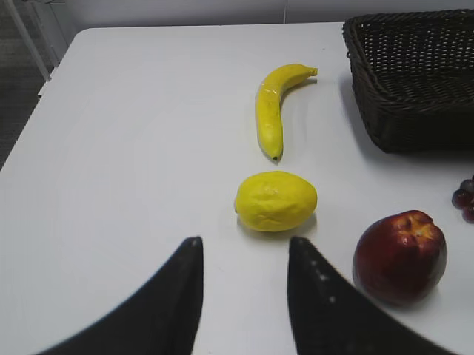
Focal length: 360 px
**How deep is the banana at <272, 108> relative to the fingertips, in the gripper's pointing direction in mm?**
377 mm

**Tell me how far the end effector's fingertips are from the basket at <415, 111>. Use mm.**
312 mm

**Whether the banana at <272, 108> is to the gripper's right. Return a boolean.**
true

